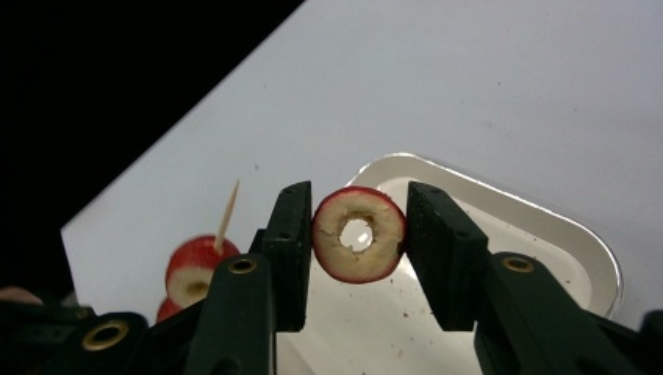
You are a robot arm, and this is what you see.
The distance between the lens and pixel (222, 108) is 17.3 inches.
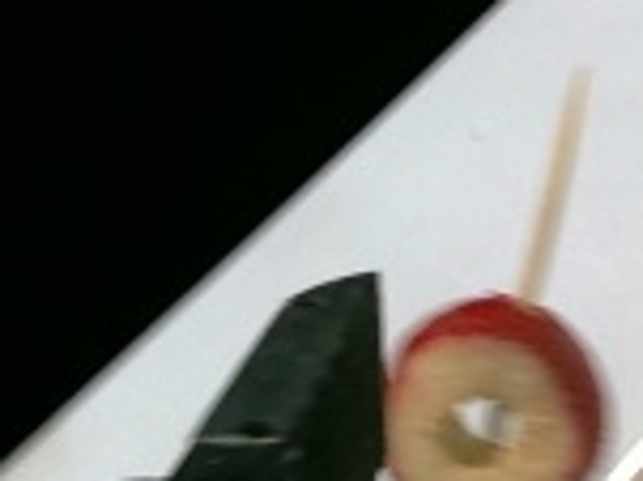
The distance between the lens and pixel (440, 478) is 4.6 inches.
